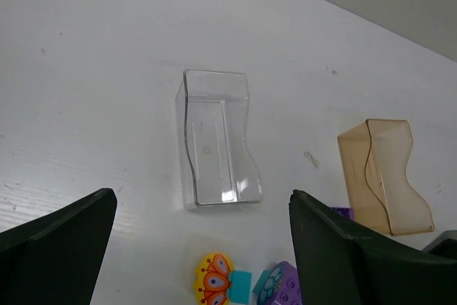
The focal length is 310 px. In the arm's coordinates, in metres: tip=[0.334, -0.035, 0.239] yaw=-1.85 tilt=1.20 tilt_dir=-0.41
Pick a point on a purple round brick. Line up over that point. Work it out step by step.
Purple round brick: at (282, 294)
Going straight down, the gripper lands at: (140, 231)
Error right in the image ≈ 0.148 m
Error up in the image ≈ -0.066 m
Image right, in the arm's axes = (cos(yaw), sin(yaw)) = (cos(-1.85), sin(-1.85)) = (-0.276, -0.961)
Image up, in the arm's axes = (-sin(yaw), cos(yaw)) = (0.961, -0.276)
Move = error right · image right + error up · image up = 0.148 · (-0.276, -0.961) + (-0.066) · (0.961, -0.276) = (-0.104, -0.124) m
Target = tip + move = (0.334, -0.035) + (-0.104, -0.124) = (0.230, -0.159) m
Length of the move = √((-0.104)² + (-0.124)²) = 0.162 m
Already lined up (within 0.02 m)? 0.162 ≥ 0.02, so no
